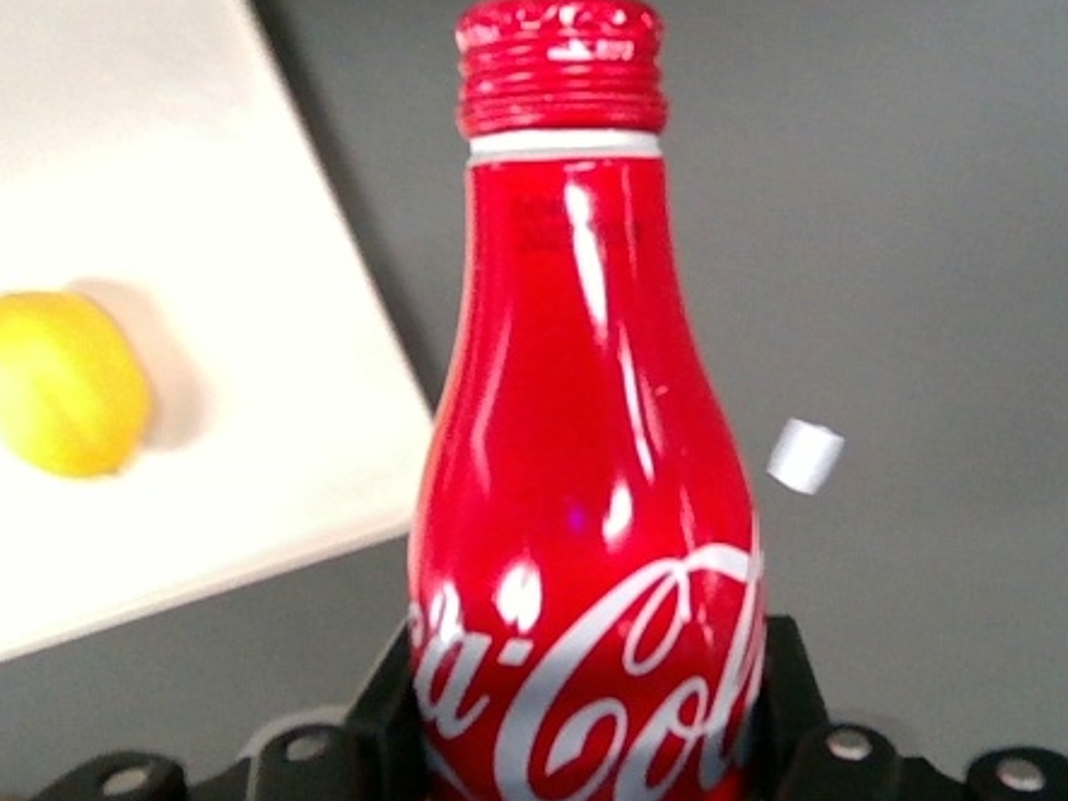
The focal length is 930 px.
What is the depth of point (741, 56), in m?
0.358
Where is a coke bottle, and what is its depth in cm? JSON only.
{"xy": [584, 616], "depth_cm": 10.7}
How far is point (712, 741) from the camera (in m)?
0.115
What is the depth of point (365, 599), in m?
0.424
